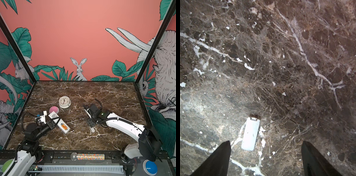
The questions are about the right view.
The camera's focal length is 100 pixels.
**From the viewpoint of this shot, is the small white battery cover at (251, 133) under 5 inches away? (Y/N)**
N

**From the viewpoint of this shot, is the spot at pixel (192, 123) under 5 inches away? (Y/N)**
N

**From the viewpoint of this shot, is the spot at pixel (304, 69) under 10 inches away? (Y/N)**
Y

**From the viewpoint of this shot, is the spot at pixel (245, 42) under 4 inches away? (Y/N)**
N

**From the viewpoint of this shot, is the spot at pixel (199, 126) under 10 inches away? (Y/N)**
Y

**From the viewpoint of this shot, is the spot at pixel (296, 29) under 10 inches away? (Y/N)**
Y

